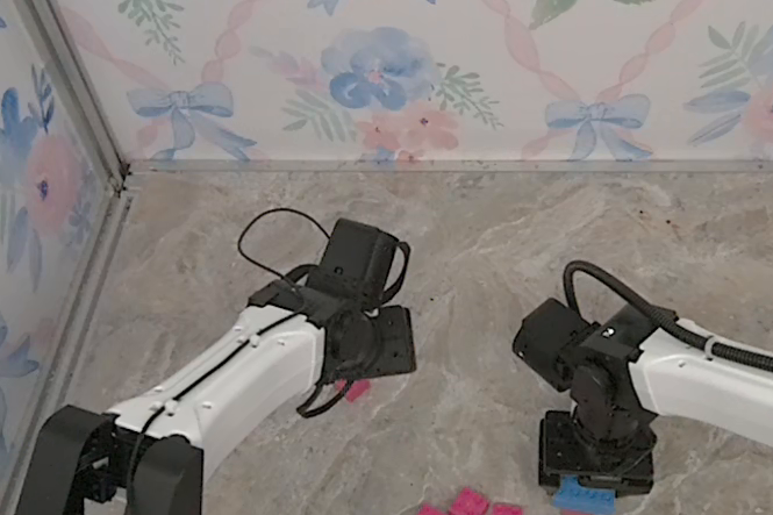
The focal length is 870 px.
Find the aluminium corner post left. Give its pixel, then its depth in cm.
(98, 126), 118.3 cm
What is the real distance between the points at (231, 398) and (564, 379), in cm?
32.5
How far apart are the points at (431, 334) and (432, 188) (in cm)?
24.2
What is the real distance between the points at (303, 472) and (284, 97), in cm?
51.3
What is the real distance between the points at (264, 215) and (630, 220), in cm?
55.9
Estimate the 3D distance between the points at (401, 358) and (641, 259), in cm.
40.7
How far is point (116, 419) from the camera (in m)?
0.501
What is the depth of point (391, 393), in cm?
100.2
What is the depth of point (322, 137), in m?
1.232
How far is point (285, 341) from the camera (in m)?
0.620
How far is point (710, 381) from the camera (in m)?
0.609
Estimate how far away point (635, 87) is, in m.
1.168
